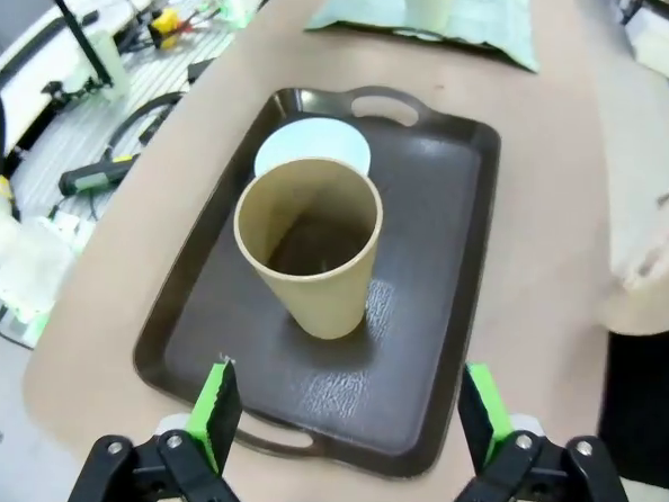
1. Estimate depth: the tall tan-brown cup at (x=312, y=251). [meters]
0.33
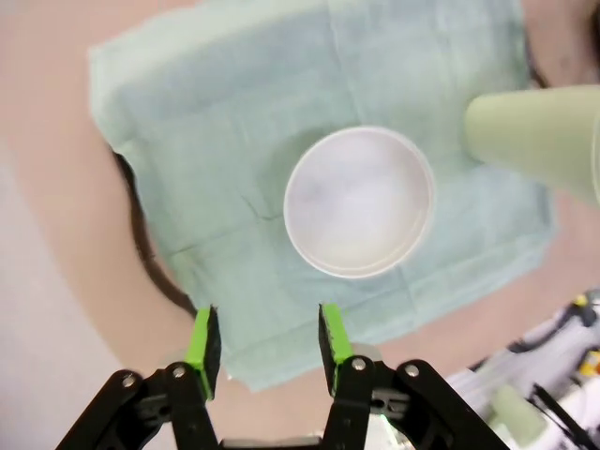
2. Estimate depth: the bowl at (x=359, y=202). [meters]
0.29
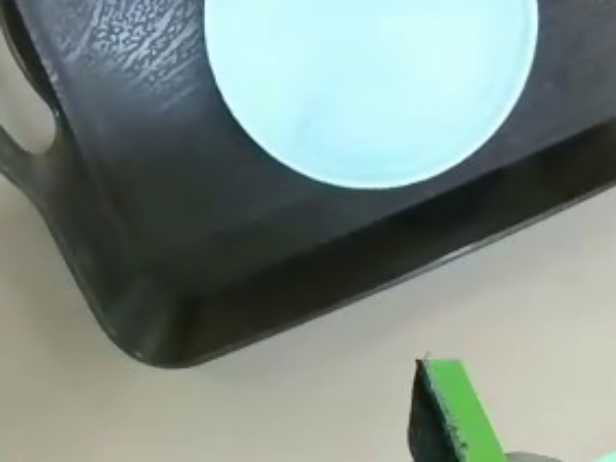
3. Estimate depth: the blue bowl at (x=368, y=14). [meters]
0.25
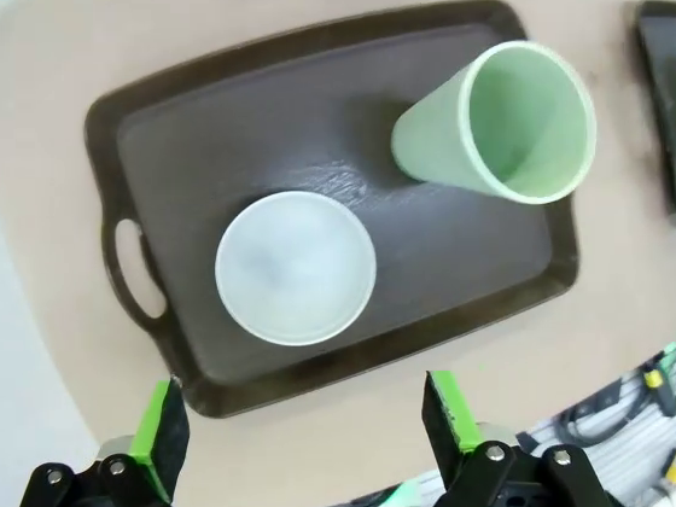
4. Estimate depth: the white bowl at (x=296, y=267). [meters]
0.36
